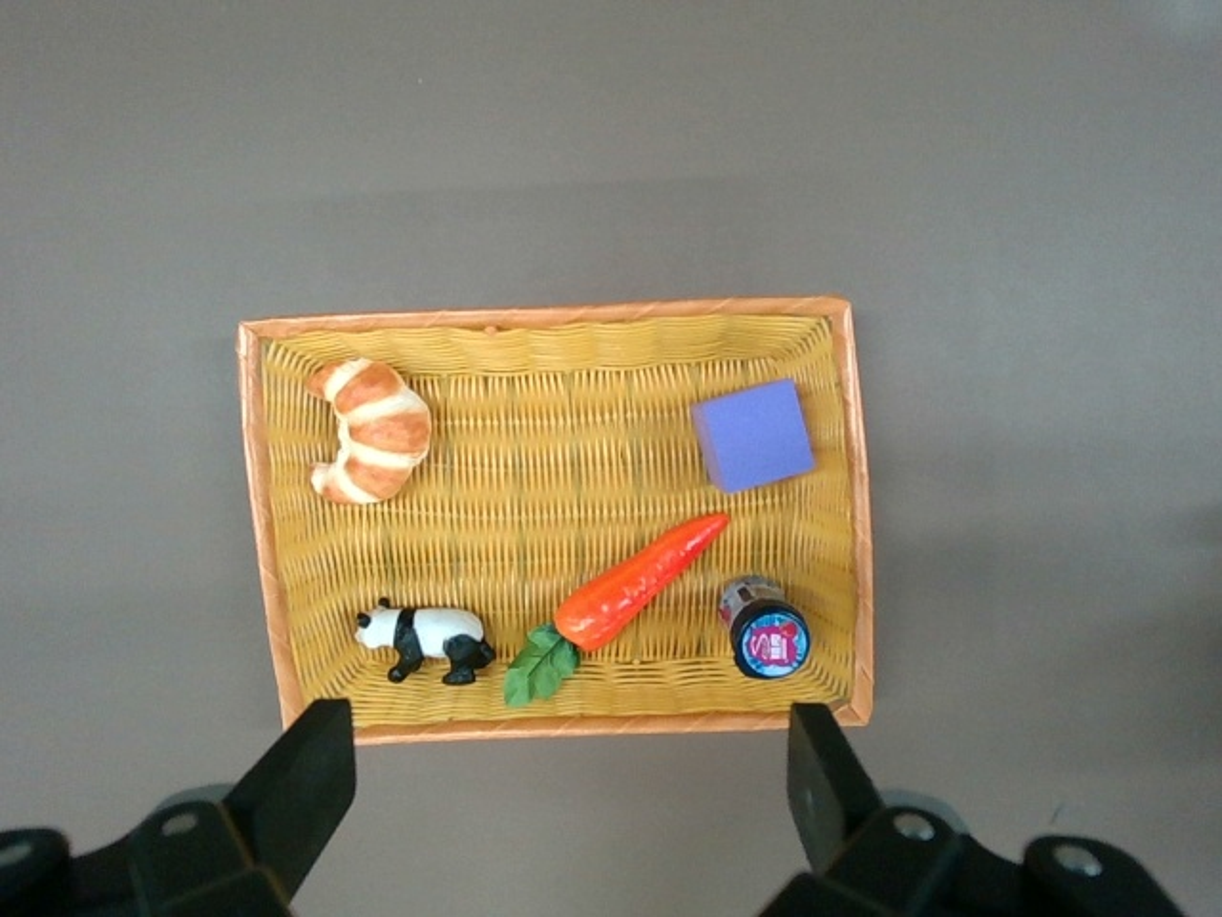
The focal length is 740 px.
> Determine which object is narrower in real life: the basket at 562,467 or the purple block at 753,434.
the purple block
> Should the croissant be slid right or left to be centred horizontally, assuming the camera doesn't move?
right
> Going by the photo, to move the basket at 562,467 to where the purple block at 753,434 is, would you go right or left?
right
